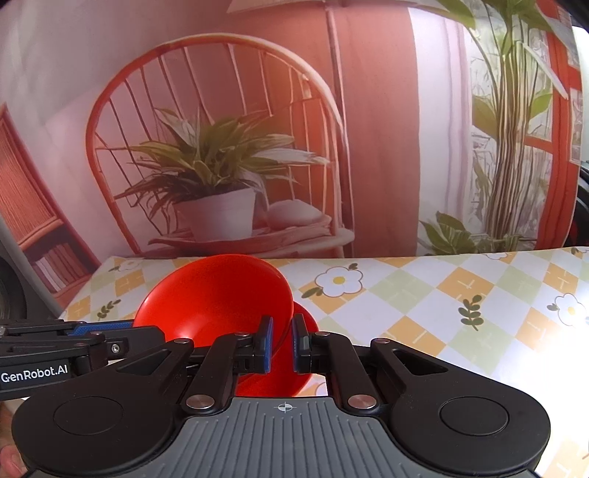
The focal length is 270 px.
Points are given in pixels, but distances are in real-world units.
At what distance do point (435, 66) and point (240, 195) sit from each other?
358 mm

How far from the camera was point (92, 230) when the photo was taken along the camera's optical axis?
47.0 centimetres

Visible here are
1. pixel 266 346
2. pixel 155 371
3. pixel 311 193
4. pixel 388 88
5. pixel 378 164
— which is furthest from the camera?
pixel 311 193

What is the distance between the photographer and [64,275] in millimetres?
531

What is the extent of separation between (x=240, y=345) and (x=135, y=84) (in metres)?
0.38

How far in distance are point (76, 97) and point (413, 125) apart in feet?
1.67

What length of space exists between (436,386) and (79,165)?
1.744ft

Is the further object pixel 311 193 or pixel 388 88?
pixel 311 193

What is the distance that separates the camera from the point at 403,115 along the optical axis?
320 mm

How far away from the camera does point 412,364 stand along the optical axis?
75mm

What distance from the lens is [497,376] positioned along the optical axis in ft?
0.57

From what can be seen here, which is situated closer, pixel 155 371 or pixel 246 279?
pixel 155 371

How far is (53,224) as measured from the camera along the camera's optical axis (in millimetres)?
448

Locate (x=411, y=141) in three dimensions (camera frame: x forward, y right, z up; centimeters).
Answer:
(34.3, 18.8, 16.8)

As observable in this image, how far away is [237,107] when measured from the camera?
1.077 feet

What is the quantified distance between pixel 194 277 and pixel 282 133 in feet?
0.83

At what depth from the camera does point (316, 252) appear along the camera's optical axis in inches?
18.78

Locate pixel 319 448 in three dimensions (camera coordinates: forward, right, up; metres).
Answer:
(0.042, 0.007, -0.036)

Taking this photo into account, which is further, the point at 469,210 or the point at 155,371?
the point at 469,210

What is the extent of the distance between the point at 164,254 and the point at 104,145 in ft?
0.81

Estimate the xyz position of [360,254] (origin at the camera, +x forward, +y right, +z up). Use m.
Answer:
(0.477, 0.140, 0.003)

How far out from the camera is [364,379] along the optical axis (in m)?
0.06

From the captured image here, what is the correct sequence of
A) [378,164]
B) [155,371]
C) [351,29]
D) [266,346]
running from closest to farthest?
[155,371] < [266,346] < [351,29] < [378,164]
